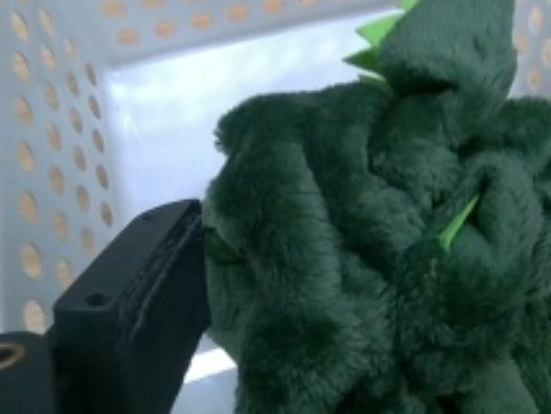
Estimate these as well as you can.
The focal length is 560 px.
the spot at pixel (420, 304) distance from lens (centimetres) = 10
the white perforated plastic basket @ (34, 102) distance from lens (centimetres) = 16
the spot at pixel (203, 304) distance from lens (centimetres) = 10
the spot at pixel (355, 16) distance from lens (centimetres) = 22
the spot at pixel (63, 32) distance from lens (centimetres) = 19
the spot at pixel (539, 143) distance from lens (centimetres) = 13
